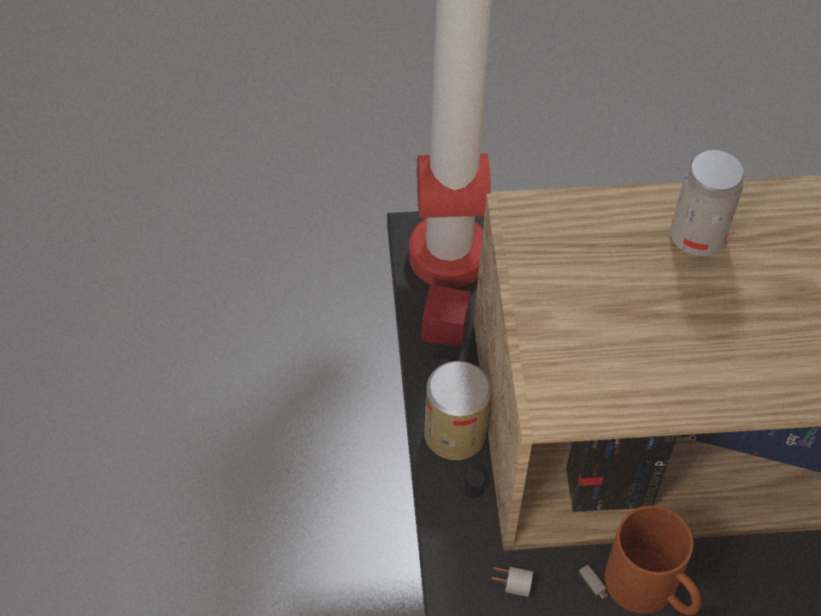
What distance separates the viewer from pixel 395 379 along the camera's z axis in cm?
250.7

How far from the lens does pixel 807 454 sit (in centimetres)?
168.9

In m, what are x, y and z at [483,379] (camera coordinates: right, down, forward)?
(0.084, 0.082, 1.659)

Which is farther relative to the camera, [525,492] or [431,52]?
[431,52]

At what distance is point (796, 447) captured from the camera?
66.24 inches

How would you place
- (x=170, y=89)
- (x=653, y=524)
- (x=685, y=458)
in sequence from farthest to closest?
(x=170, y=89) > (x=685, y=458) > (x=653, y=524)

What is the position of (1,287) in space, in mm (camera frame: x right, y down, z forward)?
(-734, -38, 2602)

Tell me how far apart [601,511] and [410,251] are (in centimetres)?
42.1

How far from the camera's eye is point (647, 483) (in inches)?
64.17

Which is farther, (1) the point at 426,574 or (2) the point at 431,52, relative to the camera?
(2) the point at 431,52

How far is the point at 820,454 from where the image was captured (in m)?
1.681

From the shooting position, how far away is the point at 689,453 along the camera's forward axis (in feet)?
5.652

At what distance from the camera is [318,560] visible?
2.308 metres

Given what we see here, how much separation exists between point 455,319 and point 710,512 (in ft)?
1.246

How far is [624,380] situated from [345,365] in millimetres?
1082

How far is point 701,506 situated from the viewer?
1683mm

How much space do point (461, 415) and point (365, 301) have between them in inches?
38.77
